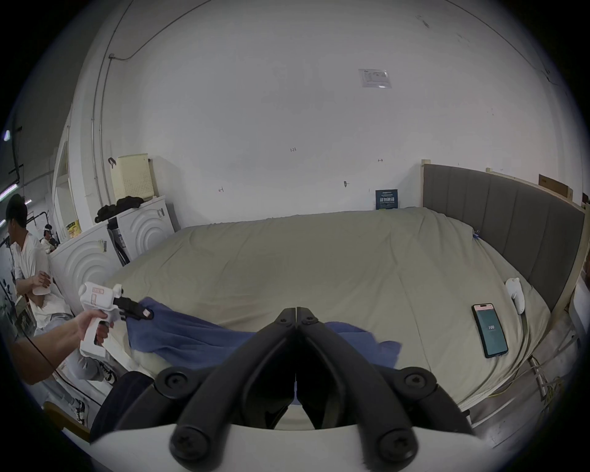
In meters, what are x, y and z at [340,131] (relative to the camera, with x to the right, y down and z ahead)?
(0.316, -0.729, 1.055)

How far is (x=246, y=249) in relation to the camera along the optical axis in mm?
808

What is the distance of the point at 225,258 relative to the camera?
2.432 feet

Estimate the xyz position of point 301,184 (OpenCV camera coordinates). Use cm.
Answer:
(5.0, -38.0, 125.2)

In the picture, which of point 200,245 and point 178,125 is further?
point 178,125

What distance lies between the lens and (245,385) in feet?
0.144

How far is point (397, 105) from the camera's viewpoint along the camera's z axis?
0.883 metres

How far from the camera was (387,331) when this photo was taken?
1.039 feet

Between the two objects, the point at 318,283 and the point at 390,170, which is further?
the point at 390,170

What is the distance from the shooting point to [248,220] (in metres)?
1.434

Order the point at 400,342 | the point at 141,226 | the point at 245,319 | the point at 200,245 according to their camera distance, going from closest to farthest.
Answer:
1. the point at 400,342
2. the point at 245,319
3. the point at 200,245
4. the point at 141,226

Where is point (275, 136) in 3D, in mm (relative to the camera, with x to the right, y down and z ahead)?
(-141, -725, 1137)

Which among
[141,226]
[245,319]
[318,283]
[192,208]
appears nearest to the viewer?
[245,319]

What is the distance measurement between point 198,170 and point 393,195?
1.631m

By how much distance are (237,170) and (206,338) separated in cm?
126.0

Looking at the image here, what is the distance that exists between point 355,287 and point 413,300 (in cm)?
17.2

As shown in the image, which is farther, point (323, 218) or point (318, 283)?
point (323, 218)

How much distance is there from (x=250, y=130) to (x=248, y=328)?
1293 mm

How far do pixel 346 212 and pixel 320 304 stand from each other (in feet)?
2.820

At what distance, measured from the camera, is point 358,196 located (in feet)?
3.996

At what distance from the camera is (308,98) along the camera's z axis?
3.226 ft

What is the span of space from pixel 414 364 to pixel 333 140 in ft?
4.148

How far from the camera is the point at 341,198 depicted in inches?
49.09
